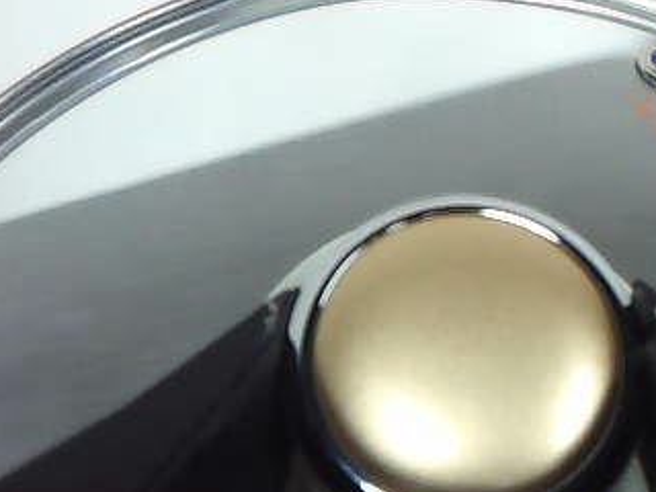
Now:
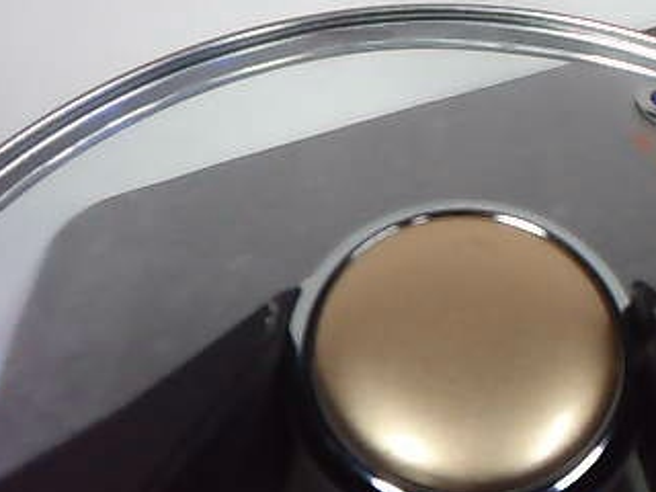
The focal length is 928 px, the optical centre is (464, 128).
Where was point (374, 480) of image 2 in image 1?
moved
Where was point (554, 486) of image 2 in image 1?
moved
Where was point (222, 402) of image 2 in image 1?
on the gripper
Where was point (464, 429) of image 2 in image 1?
moved
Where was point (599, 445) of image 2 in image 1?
moved
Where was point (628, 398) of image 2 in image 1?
on the gripper
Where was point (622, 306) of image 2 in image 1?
on the gripper
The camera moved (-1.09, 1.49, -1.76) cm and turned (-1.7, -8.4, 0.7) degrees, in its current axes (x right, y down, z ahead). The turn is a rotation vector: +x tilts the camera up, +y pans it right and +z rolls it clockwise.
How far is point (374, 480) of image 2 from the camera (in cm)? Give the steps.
In image 1: it moved, so can't triangulate
Estimated depth ~ 9.8 cm
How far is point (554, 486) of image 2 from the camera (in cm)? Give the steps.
In image 1: it moved, so can't triangulate
Estimated depth ~ 9.9 cm
